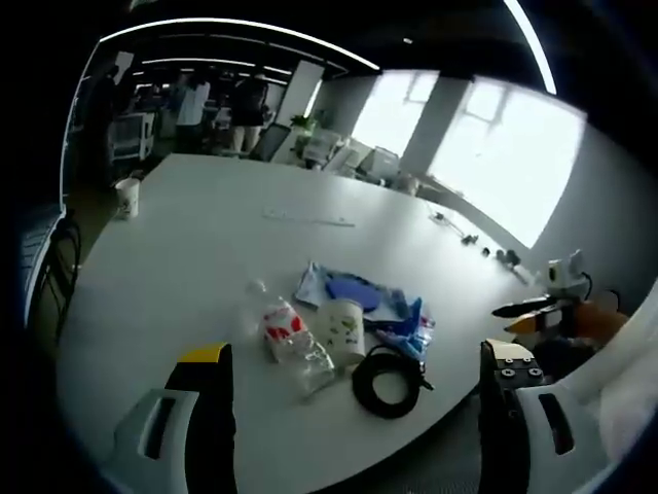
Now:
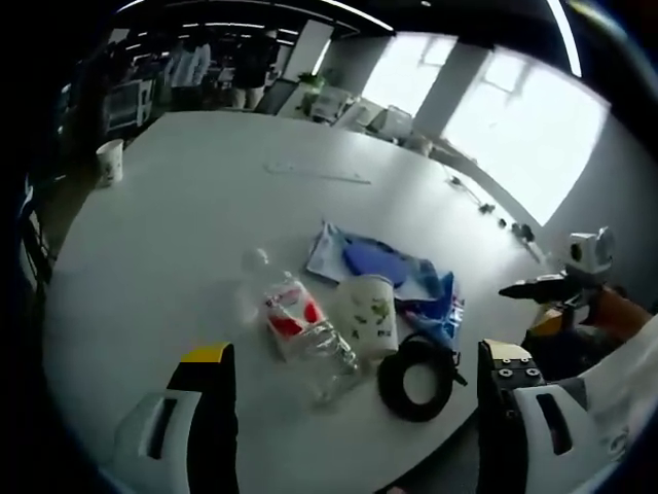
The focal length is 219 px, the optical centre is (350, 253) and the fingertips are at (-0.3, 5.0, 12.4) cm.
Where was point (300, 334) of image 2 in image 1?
[287, 338]
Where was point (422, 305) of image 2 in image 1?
[393, 326]
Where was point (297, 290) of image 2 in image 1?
[286, 309]
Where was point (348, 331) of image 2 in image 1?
[325, 340]
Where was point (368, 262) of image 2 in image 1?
[346, 292]
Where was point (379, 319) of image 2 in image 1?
[348, 331]
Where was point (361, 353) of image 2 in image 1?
[336, 358]
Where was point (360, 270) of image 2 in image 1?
[337, 297]
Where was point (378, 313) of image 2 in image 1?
[347, 326]
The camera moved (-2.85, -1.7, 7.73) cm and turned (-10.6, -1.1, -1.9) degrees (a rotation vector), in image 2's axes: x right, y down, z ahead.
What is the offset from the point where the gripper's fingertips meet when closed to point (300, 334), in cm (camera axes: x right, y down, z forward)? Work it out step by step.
Same point in image 1: (287, 338)
Lens distortion: too large to triangulate
Depth: about 17.5 cm
Right of the camera: about -4.3 cm
Down from the camera: about 6.9 cm
From the fingertips = (right, down, depth) - fingertips = (-4.3, 6.9, 17.5) - (-0.3, 5.0, 12.4) = (-4.0, 1.9, 5.1) cm
Would closing now pinch that exact spot? no
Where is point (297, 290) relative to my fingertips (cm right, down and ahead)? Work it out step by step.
Same point in image 1: (286, 309)
Lens distortion: too large to triangulate
Depth: about 20.0 cm
Right of the camera: about -5.0 cm
Down from the camera: about 3.5 cm
From the fingertips = (right, down, depth) - fingertips = (-5.0, 3.5, 20.0) - (-0.3, 5.0, 12.4) = (-4.7, -1.5, 7.6) cm
Would closing now pinch that exact spot? no
